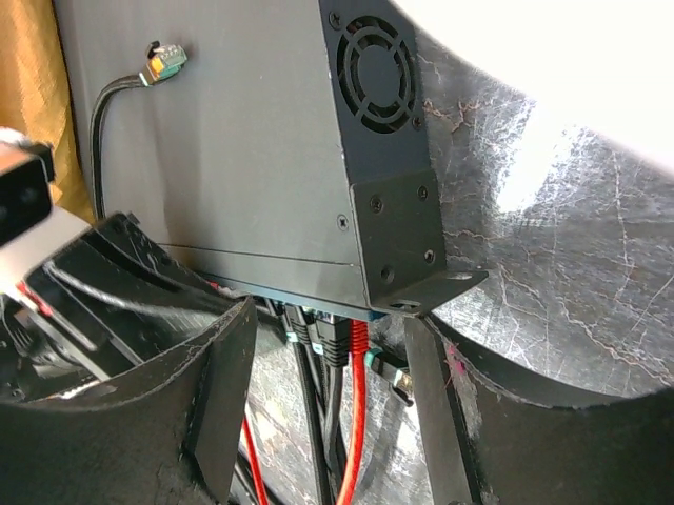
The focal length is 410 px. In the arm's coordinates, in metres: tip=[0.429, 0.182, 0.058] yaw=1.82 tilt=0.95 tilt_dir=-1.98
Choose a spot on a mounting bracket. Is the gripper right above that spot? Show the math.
Mounting bracket: pixel (405, 253)
Where the gripper would land: (336, 308)
Error right in the picture ≈ 0.016 m
Error up in the picture ≈ 0.021 m
Picture right, in the arm's axes = (cos(yaw), sin(yaw)) = (cos(1.82), sin(1.82)) = (-0.247, 0.969)
Picture up, in the arm's axes = (-sin(yaw), cos(yaw)) = (-0.969, -0.247)
Move = error right * picture right + error up * picture up = 0.016 * (-0.247, 0.969) + 0.021 * (-0.969, -0.247) = (-0.024, 0.010) m
New position = tip + move = (0.429, 0.182) + (-0.024, 0.010) = (0.405, 0.192) m
Distance to move = sqrt((-0.024)^2 + 0.010^2) = 0.026 m
Lined up (within 0.02 m)? 0.026 >= 0.02, so no
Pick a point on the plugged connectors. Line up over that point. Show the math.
Plugged connectors: pixel (316, 337)
Where the gripper would land: (336, 308)
Error right in the picture ≈ -0.031 m
Error up in the picture ≈ -0.032 m
Picture right, in the arm's axes = (cos(yaw), sin(yaw)) = (cos(1.82), sin(1.82)) = (-0.247, 0.969)
Picture up, in the arm's axes = (-sin(yaw), cos(yaw)) = (-0.969, -0.247)
Move = error right * picture right + error up * picture up = -0.031 * (-0.247, 0.969) + (-0.032) * (-0.969, -0.247) = (0.039, -0.022) m
New position = tip + move = (0.429, 0.182) + (0.039, -0.022) = (0.468, 0.160) m
Distance to move = sqrt(0.039^2 + (-0.022)^2) = 0.045 m
Lined up before the move (within 0.02 m)? 0.045 >= 0.02, so no
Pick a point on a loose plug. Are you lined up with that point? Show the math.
Loose plug: pixel (158, 61)
Where the gripper would land: (336, 308)
Error right in the picture ≈ -0.106 m
Error up in the picture ≈ 0.091 m
Picture right, in the arm's axes = (cos(yaw), sin(yaw)) = (cos(1.82), sin(1.82)) = (-0.247, 0.969)
Picture up, in the arm's axes = (-sin(yaw), cos(yaw)) = (-0.969, -0.247)
Move = error right * picture right + error up * picture up = -0.106 * (-0.247, 0.969) + 0.091 * (-0.969, -0.247) = (-0.062, -0.125) m
New position = tip + move = (0.429, 0.182) + (-0.062, -0.125) = (0.367, 0.057) m
Distance to move = sqrt((-0.062)^2 + (-0.125)^2) = 0.140 m
Lined up (within 0.02 m)? 0.140 >= 0.02, so no
